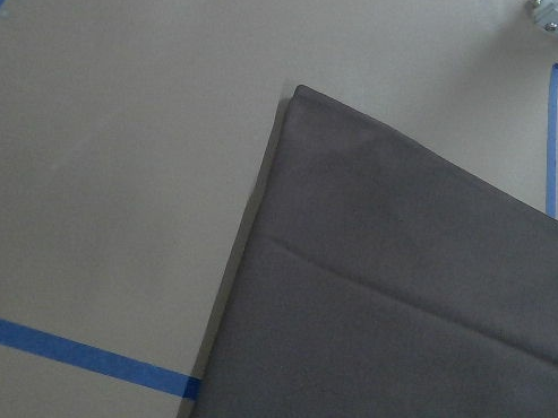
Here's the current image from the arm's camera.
What distance is the point at [348, 52] from the camera at?
A: 37.0 centimeters B: 65.5 centimeters C: 20.9 centimeters D: 115.8 centimeters
-> A: 37.0 centimeters
Is the point at [226, 351] nearer the camera than the point at [306, 153] is?
A: No B: Yes
-> B: Yes
Camera-to-point at [363, 158] range?
A: 56.7 centimeters B: 34.6 centimeters
-> B: 34.6 centimeters
Tell me the distance from the camera to the point at [209, 264].
A: 28.4 centimeters B: 41.1 centimeters
-> A: 28.4 centimeters
For this image, determine the depth of the point at [60, 113].
A: 27.7 centimeters B: 55.8 centimeters C: 112.7 centimeters D: 13.7 centimeters
-> A: 27.7 centimeters
